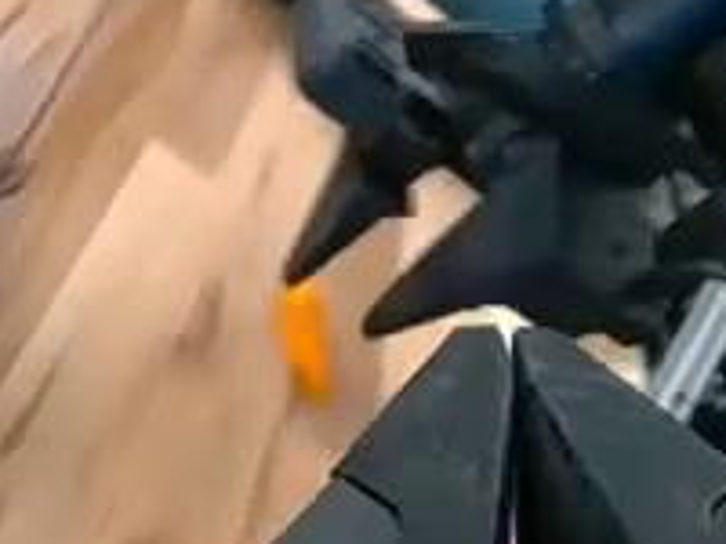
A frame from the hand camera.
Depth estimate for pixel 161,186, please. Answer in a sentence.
Pixel 161,186 is at a depth of 18.5 in.
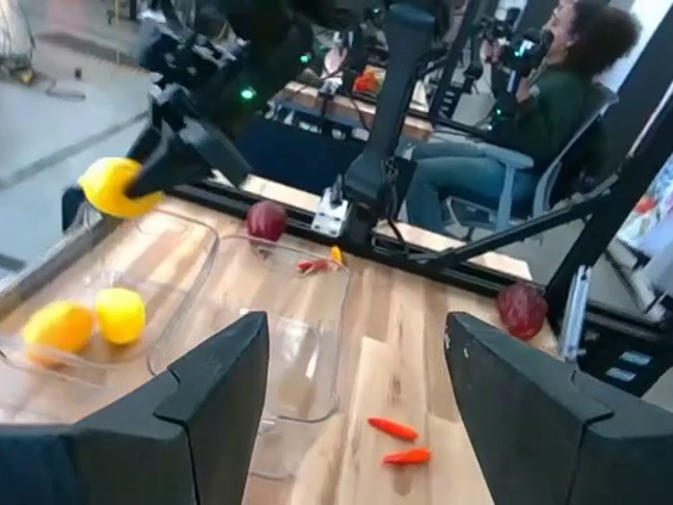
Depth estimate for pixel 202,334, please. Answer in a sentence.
Pixel 202,334 is at a depth of 22.0 in.
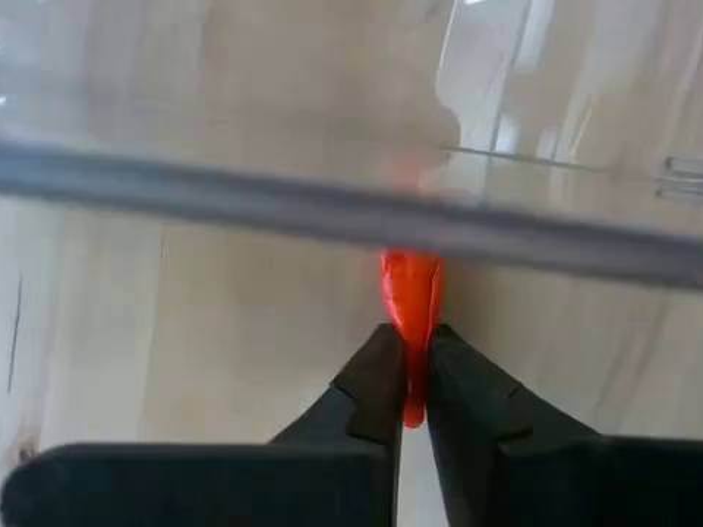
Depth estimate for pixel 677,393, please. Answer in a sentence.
Pixel 677,393 is at a depth of 4.0 in.
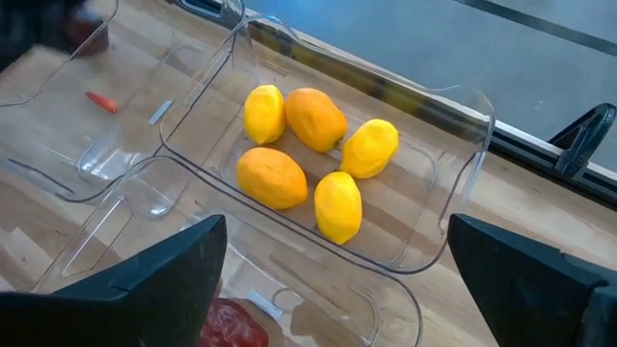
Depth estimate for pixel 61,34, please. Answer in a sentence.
Pixel 61,34 is at a depth of 18.8 in.
